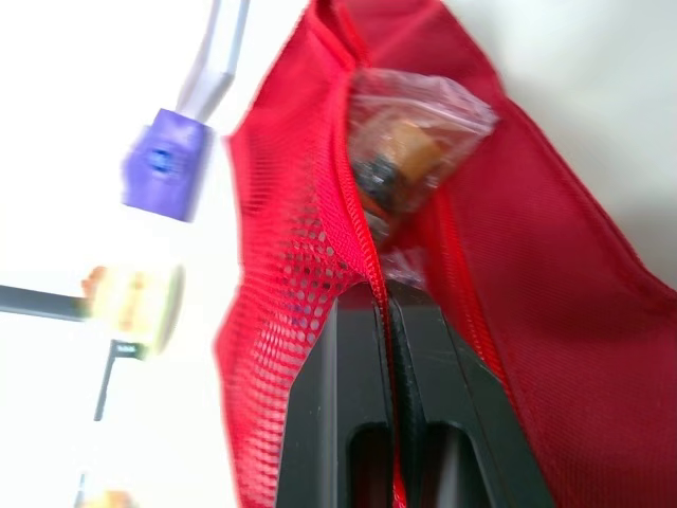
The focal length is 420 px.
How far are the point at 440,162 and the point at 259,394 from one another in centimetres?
9.1

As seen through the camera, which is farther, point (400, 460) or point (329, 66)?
point (329, 66)

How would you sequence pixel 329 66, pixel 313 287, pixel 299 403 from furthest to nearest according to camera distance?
pixel 329 66 > pixel 313 287 > pixel 299 403

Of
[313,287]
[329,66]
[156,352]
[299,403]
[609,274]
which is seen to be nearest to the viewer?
[299,403]

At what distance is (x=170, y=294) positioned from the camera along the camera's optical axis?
39.1 cm

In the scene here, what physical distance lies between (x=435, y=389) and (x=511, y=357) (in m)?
0.04

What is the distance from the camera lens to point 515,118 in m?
0.12

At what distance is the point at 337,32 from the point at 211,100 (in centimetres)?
37.1

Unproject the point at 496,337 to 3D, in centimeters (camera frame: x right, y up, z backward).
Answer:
(3.7, -1.9, -9.8)

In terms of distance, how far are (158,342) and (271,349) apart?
0.32 metres

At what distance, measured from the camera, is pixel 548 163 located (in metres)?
0.10

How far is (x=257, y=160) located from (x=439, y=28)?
0.11 m

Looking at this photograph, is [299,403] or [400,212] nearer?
[299,403]

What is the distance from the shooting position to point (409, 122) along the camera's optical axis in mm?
118

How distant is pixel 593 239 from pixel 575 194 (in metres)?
0.01

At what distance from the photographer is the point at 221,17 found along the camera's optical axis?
1.489 ft

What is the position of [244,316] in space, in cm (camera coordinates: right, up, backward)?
(-3.4, -2.1, -15.0)

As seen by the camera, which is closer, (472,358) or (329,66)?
(472,358)

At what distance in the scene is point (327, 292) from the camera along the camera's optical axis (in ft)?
0.38

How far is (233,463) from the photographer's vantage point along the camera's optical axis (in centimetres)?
13.8

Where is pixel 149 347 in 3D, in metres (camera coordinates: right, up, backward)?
(-0.196, -0.092, -0.424)

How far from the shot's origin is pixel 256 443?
130mm

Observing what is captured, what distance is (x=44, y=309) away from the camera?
613 millimetres
